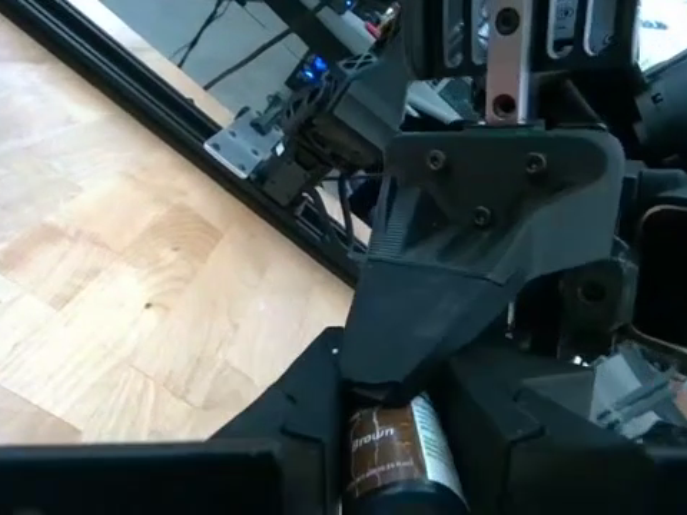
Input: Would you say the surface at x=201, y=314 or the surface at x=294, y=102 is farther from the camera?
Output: surface at x=294, y=102
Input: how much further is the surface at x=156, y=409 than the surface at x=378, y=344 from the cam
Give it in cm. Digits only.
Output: 16.0
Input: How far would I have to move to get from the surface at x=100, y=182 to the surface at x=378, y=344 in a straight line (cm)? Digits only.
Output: 32.1
